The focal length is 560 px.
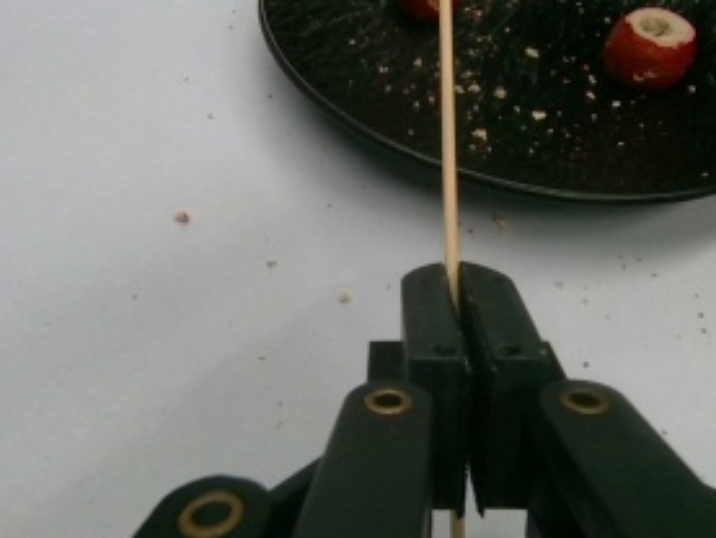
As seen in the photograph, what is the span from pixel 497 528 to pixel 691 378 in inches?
2.81

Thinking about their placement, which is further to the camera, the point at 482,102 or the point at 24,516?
the point at 482,102

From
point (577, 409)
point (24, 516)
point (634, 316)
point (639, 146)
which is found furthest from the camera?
point (639, 146)

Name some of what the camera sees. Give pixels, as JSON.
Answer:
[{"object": "thin wooden skewer", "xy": [448, 125]}]

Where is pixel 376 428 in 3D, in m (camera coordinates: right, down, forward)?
(0.002, 0.019, 0.066)

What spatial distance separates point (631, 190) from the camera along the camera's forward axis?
15.4 cm

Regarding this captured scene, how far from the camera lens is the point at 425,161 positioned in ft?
0.516

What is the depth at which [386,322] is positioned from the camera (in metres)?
0.153

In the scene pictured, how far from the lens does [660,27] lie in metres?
0.202

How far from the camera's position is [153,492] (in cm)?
12.5

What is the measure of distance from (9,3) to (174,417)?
0.662 ft

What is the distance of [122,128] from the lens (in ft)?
0.642

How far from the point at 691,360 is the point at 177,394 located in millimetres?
136

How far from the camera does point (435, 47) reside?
0.216 meters

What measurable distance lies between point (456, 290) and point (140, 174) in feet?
0.407

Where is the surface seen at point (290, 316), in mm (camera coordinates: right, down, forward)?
(-18, 13, 153)

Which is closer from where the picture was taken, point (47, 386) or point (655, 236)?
point (47, 386)

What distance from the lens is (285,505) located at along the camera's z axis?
0.212ft
